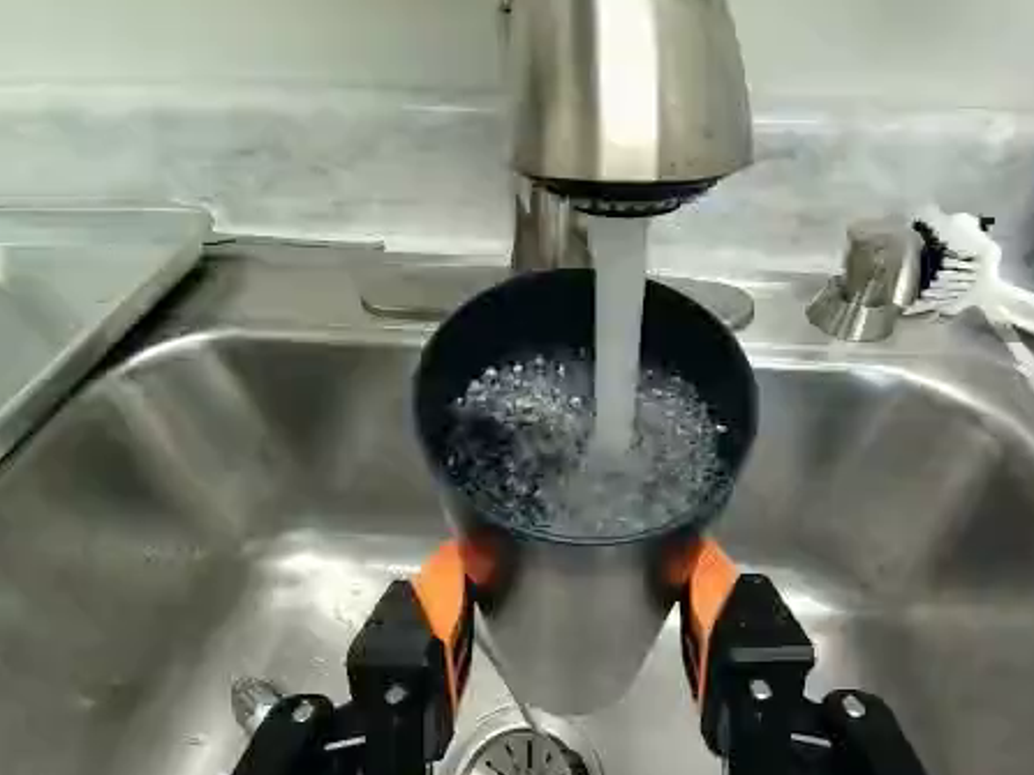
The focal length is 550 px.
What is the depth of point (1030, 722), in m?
0.28
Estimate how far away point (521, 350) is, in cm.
13.2
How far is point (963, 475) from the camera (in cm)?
32.5
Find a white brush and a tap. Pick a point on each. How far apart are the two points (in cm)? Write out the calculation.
White brush: pixel (970, 278), depth ≈ 33.5 cm
Tap: pixel (625, 75), depth ≈ 10.0 cm
Offset in the image plane ≈ 23.8 cm
Depth offset = 33.5 − 10.0 = 23.5 cm
Straight-line distance = √(offset in the image plane² + depth offset²) = √(23.8² + 23.5²) = 33.4 cm
